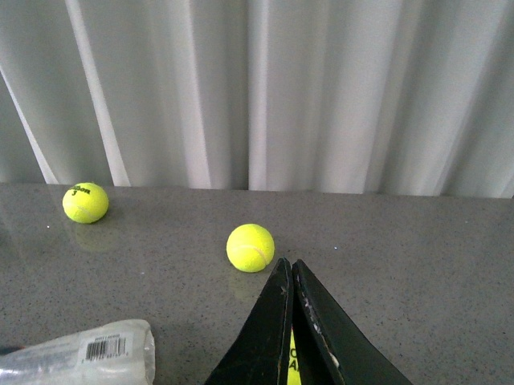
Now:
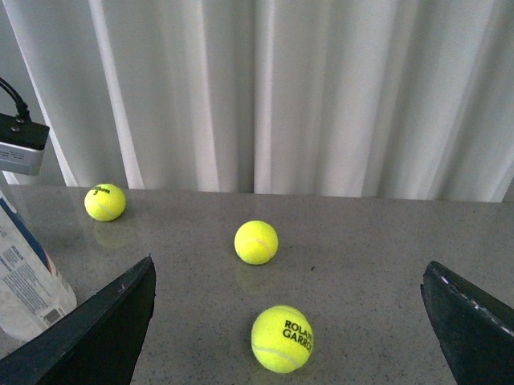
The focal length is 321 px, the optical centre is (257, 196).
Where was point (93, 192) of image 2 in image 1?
[72, 192]
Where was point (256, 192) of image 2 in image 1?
[251, 188]
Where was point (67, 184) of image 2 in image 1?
[47, 182]
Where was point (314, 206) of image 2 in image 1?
[313, 204]
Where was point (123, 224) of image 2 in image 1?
[106, 226]
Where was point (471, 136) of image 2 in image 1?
[482, 128]
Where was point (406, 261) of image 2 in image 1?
[414, 265]
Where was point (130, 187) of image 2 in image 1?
[115, 184]
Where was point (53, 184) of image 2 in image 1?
[31, 182]
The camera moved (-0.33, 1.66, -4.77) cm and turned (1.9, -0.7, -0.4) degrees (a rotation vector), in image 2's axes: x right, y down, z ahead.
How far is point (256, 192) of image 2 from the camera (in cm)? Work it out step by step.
Match in image 1: (251, 188)
Lens distortion: small
With the camera's turn undone = (251, 188) rotated by (-1.9, 0.7, 0.4) degrees = (255, 199)
Parallax in y = 199 − 192 = 7 px, too small to triangulate
Depth ≈ 72.4 cm
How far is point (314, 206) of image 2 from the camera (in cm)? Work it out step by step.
Match in image 1: (313, 204)
Lens distortion: small
With the camera's turn undone = (313, 204) rotated by (-1.9, 0.7, 0.4) degrees = (317, 215)
Parallax in y = 215 − 206 = 9 px, too small to triangulate
Depth ≈ 66.8 cm
